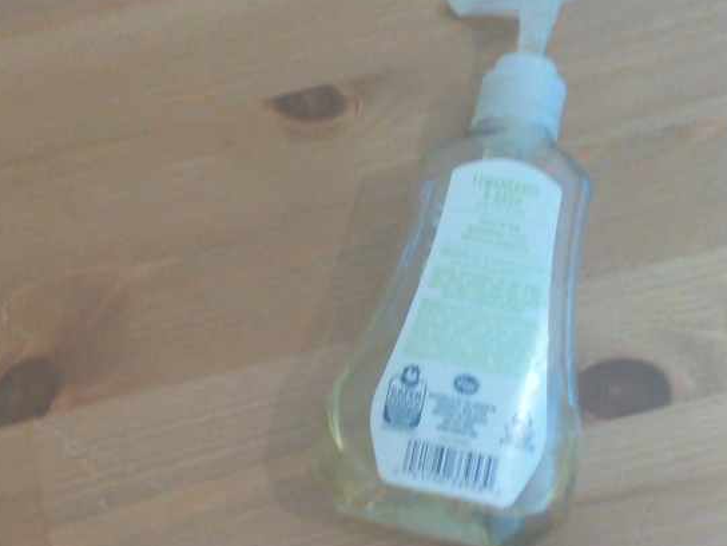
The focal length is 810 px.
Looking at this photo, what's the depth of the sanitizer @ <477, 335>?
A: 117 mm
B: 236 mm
B
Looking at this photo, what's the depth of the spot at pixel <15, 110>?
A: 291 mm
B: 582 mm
A
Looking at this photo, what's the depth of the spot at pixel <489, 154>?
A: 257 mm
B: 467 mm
A
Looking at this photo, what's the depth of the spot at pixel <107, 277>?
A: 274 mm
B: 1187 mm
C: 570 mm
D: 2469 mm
A
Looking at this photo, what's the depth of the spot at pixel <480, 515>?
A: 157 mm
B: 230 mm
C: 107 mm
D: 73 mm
B
